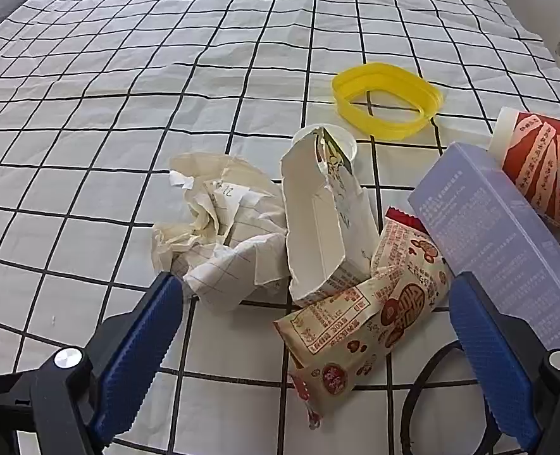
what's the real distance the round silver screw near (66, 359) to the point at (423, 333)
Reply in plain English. distance from the round silver screw near (66, 359) to the point at (423, 333) is roughly 15.3 cm
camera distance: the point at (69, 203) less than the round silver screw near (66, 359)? no
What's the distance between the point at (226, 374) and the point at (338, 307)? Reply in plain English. The point at (226, 374) and the point at (338, 307) are 6.1 cm apart.
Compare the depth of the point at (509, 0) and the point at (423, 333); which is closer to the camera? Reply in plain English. Of the point at (423, 333) and the point at (509, 0), the one nearer the lens is the point at (423, 333).
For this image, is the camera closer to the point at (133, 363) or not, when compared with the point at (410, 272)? yes
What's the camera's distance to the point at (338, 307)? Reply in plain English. From the lens, the point at (338, 307) is about 14.7 cm away.
